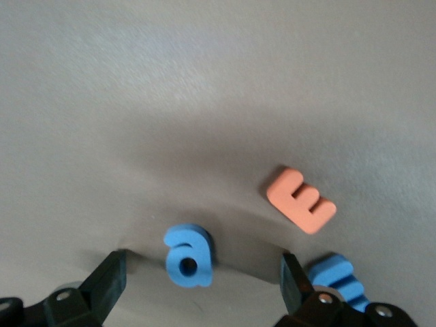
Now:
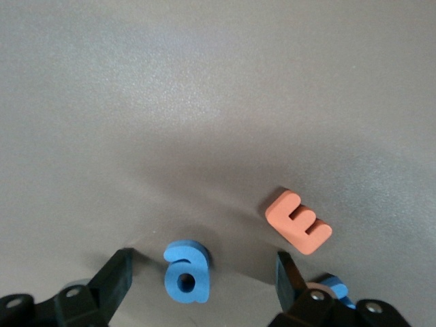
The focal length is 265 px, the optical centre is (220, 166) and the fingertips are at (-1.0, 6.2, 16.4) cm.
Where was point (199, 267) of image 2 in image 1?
[200, 251]
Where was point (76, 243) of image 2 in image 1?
[71, 238]
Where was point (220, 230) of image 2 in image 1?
[221, 212]
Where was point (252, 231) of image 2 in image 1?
[254, 213]
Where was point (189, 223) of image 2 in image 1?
[188, 207]
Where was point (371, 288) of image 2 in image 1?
[377, 265]
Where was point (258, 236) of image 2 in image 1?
[260, 218]
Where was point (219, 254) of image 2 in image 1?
[221, 236]
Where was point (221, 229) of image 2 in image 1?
[222, 212]
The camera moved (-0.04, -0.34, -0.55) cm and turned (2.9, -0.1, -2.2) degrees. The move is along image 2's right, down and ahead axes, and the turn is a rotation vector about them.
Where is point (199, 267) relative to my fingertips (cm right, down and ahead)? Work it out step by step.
Match in image 1: (200, 251)
Lens distortion: small
Corrected for the turn = (200, 251) rotated by (-2.9, 0.1, 2.2) degrees = (197, 265)
Shift in x = 197 − 199 = -2 px, too small to triangulate
Depth by eye ≈ 14.2 cm
Right of the camera = (x − centre x) × depth / focal length = (199 − 220) × 14.2 / 265 = -1.1 cm
Down from the camera = (y − centre y) × depth / focal length = (267 − 166) × 14.2 / 265 = 5.4 cm
From the fingertips = (right, down, depth) − fingertips = (-1.1, 5.4, 14.2) − (-1.0, 6.2, 16.4) = (-0.1, -0.8, -2.2) cm
Is that point where the fingertips would close? yes
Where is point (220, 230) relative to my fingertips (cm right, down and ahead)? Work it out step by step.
Match in image 1: (221, 212)
Lens distortion: small
Corrected for the turn = (221, 212) rotated by (-2.9, 0.1, 2.2) degrees = (219, 226)
Shift in y = 226 − 230 = -4 px, too small to triangulate
Depth by eye ≈ 14.5 cm
Right of the camera = (x − centre x) × depth / focal length = (220 − 220) × 14.5 / 265 = 0.0 cm
Down from the camera = (y − centre y) × depth / focal length = (230 − 166) × 14.5 / 265 = 3.5 cm
From the fingertips = (right, down, depth) − fingertips = (0.0, 3.5, 14.5) − (-1.0, 6.2, 16.4) = (1.0, -2.7, -1.9) cm
Is that point where the fingertips would close? no
